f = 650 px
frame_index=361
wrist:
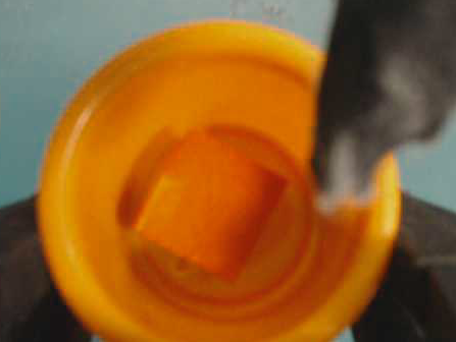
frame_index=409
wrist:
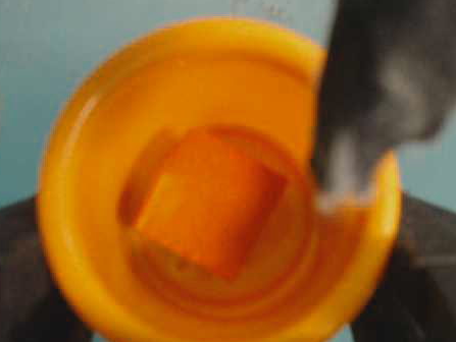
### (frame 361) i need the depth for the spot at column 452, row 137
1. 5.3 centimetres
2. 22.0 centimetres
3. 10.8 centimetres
2

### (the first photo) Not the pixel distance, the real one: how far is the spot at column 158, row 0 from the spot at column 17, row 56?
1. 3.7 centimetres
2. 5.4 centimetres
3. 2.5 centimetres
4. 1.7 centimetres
2

